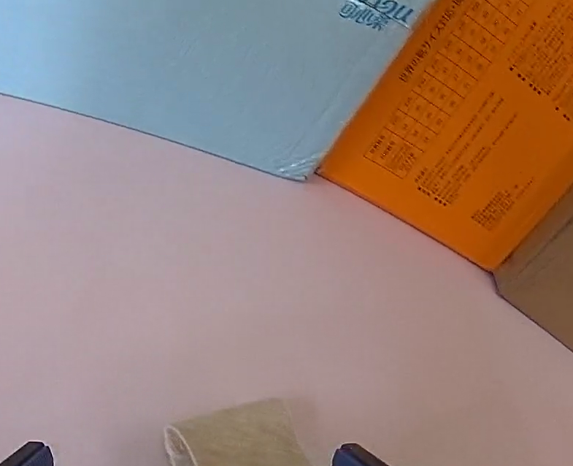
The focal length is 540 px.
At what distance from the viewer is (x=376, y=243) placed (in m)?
0.415

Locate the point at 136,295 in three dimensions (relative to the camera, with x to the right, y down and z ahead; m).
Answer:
(-0.072, 0.029, 0.254)

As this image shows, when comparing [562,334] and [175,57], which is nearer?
[175,57]

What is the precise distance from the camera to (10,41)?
273 mm

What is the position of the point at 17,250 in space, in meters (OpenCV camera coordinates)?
(-0.126, 0.006, 0.236)

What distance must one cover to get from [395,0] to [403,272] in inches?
7.72

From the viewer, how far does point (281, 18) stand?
30.4cm

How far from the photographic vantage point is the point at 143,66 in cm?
30.6

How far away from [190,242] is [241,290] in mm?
39

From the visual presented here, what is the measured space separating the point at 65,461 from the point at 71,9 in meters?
0.234

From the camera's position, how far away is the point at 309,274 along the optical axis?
341 mm

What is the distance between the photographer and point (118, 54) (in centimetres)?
29.6

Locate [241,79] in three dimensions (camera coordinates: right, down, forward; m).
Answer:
(-0.025, -0.094, 0.328)

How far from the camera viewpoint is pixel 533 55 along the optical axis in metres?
0.365

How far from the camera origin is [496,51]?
365 mm

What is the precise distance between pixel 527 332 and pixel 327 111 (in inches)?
10.65

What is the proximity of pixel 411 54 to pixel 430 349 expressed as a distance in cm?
20.2

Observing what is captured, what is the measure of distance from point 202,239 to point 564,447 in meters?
0.313

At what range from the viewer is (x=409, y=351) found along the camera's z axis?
0.339 metres

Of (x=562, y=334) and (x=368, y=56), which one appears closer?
(x=368, y=56)

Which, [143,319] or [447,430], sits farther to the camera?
[447,430]

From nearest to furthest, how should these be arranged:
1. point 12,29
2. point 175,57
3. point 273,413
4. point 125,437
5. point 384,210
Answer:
1. point 125,437
2. point 273,413
3. point 12,29
4. point 175,57
5. point 384,210

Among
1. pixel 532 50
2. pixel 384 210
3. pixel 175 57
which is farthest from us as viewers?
pixel 384 210
